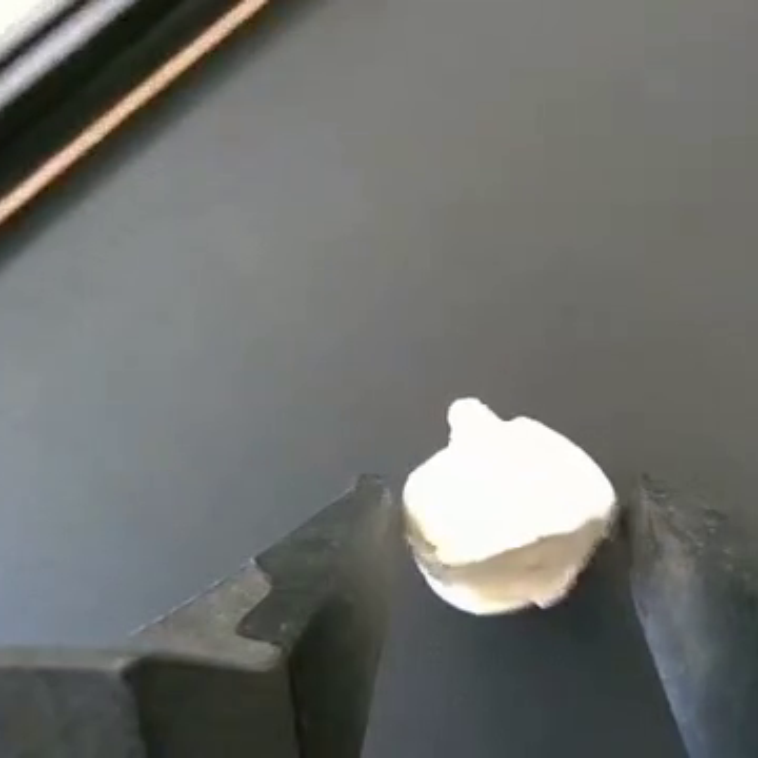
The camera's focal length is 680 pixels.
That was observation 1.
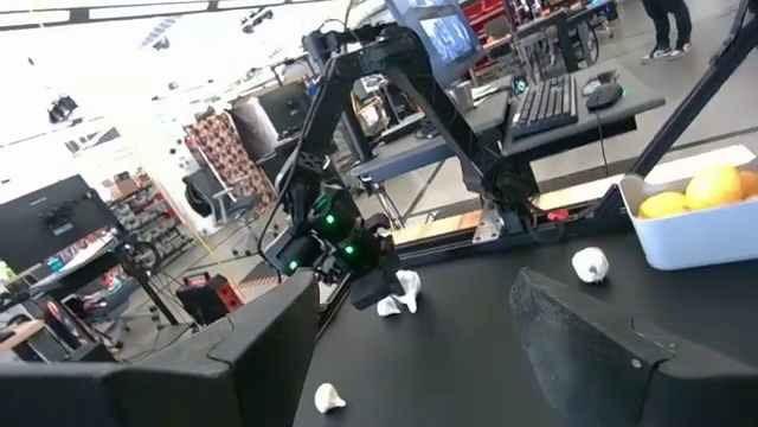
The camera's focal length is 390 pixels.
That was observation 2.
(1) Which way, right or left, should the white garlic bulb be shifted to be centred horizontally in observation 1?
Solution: left
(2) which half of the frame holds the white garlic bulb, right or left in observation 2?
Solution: right
